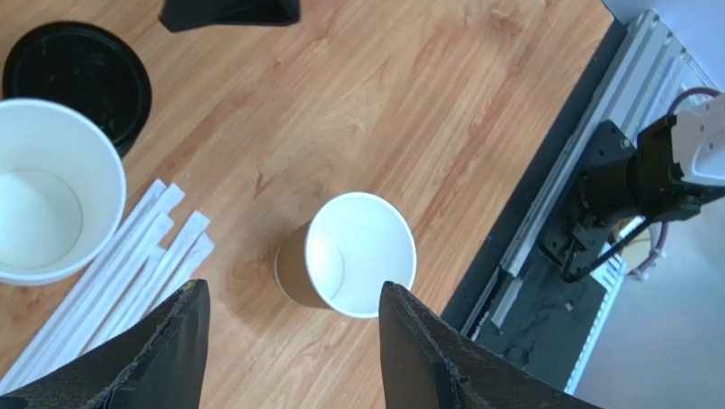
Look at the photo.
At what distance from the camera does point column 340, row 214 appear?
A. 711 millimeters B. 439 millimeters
B
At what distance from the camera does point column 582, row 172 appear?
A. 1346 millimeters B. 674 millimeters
B
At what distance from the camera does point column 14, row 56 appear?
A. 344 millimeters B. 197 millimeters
A
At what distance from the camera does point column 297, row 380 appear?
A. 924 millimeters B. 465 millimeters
B
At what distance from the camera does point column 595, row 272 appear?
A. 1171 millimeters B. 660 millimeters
B
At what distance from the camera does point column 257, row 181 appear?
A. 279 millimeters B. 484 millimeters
B
